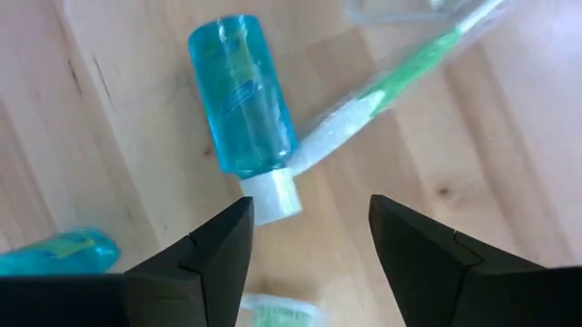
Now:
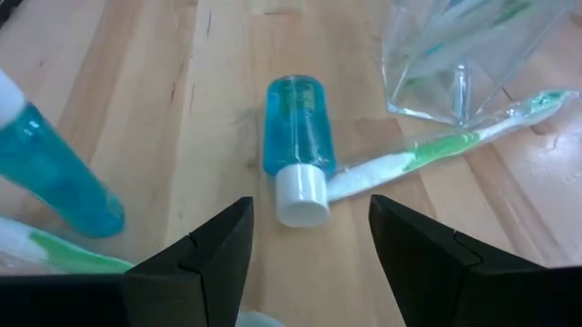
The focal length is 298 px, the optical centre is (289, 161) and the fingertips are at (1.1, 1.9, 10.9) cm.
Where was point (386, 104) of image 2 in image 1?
[345, 12]
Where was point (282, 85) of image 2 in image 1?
[205, 48]
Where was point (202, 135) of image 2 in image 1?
[142, 129]
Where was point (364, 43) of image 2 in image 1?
out of view
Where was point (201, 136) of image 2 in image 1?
[141, 131]
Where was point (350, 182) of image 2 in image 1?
[318, 150]
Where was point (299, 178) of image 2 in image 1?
[268, 192]
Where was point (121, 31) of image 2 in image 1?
out of view
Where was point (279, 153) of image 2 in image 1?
[239, 161]
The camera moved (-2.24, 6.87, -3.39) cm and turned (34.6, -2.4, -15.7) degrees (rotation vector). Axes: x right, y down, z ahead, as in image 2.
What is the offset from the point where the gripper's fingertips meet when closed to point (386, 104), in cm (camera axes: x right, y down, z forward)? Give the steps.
Match in image 1: (345, 12)
Lens distortion: small
Without the rotation = (345, 12) rotated by (-34.6, 2.4, 15.7) degrees = (365, 221)
Disparity in y = 221 - 104 = 117 px
Pixels from centre = 221 - 161 = 60 px
Depth = (focal length · move down - pixels from centre · move ahead) / disparity = (298 · 6.87 - 60 · (-3.39)) / 117 = (2047.26 - (-203.4)) / 117 = 2250.66 / 117 = 19.2 cm
Right of the camera = (x - centre x) · depth / focal length = (386 - 289) · 19.2 / 298 = 6.2 cm
Down from the camera = (y - centre y) · depth / focal length = (104 - 161) · 19.2 / 298 = -3.7 cm
Offset = (right, down, depth) - fingertips = (6.2, -3.7, 19.2) - (1.1, 1.9, 10.9) = (5.1, -5.6, 8.3) cm
Would closing now pinch that exact spot? no
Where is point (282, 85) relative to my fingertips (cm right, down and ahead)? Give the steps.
Match in image 1: (205, 48)
Lens distortion: small
Without the rotation = (205, 48) rotated by (-34.6, 2.4, 15.7) degrees = (230, 217)
Disparity in y = 217 - 85 = 132 px
Pixels from centre = 217 - 161 = 56 px
Depth = (focal length · move down - pixels from centre · move ahead) / disparity = (298 · 6.87 - 56 · (-3.39)) / 132 = (2047.26 - (-189.84)) / 132 = 2237.1 / 132 = 16.9 cm
Right of the camera = (x - centre x) · depth / focal length = (282 - 289) · 16.9 / 298 = -0.4 cm
Down from the camera = (y - centre y) · depth / focal length = (85 - 161) · 16.9 / 298 = -4.3 cm
Offset = (right, down, depth) - fingertips = (-0.4, -4.3, 16.9) - (1.1, 1.9, 10.9) = (-1.5, -6.2, 6.0) cm
Would closing now pinch that exact spot? no
